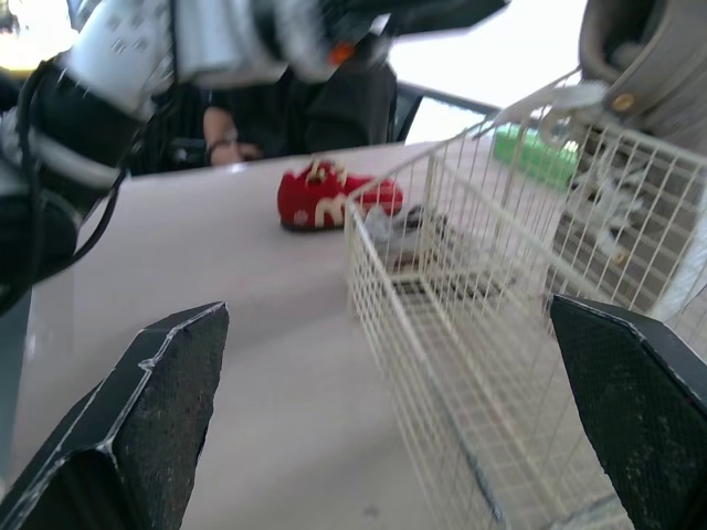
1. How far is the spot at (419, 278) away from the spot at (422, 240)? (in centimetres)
About 3.9 cm
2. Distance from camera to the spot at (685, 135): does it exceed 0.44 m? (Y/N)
N
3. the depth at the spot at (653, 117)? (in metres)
About 0.238 m
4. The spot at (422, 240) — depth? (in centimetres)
About 37.5 cm
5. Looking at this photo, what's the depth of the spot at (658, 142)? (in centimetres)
About 23.3 cm
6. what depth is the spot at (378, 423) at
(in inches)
About 11.0 in
